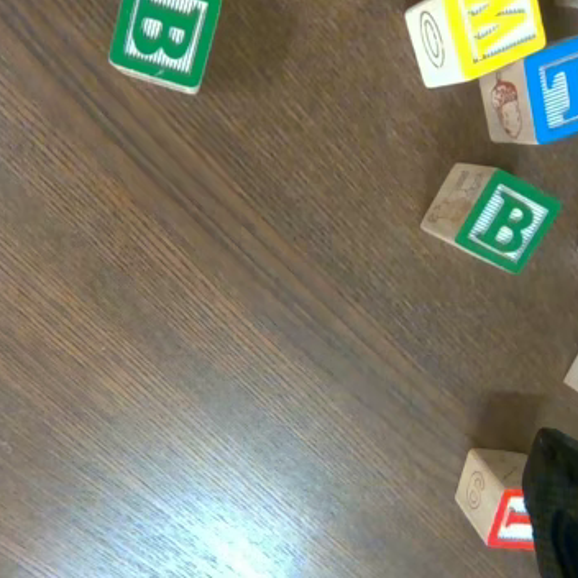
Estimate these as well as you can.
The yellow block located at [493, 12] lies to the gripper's right.
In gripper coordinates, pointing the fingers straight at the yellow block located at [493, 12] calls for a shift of 87mm to the right and 76mm up.
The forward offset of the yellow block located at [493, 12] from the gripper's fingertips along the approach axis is 123mm.
